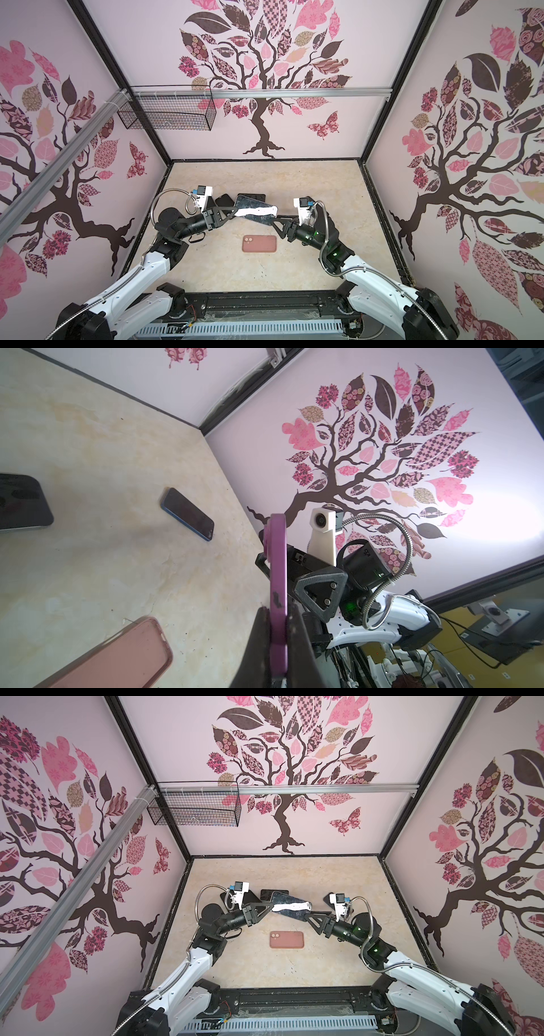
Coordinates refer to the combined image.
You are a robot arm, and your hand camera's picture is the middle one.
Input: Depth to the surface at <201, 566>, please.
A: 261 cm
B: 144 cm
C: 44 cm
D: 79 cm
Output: C
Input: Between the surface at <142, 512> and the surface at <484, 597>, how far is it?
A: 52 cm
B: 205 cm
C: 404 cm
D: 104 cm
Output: D
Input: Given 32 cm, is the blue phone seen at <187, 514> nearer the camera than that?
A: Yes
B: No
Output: B
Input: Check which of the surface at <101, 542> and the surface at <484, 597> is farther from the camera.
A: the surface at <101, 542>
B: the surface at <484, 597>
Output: B
